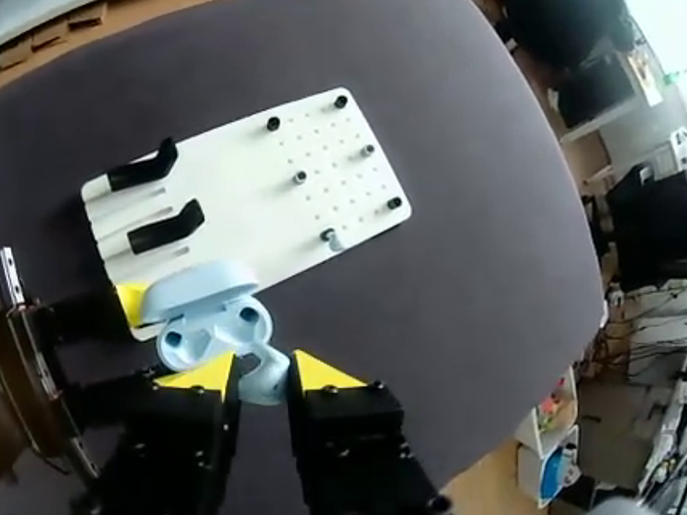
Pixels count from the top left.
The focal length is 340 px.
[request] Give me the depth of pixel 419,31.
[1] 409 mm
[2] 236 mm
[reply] [1]
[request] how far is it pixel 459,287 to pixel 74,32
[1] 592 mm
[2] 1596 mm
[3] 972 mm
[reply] [2]
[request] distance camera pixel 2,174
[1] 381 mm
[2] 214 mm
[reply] [2]
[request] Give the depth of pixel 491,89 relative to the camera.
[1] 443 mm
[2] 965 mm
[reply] [1]
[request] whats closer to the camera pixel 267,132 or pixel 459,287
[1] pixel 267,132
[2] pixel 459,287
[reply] [1]
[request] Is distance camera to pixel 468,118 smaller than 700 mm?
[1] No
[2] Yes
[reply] [2]
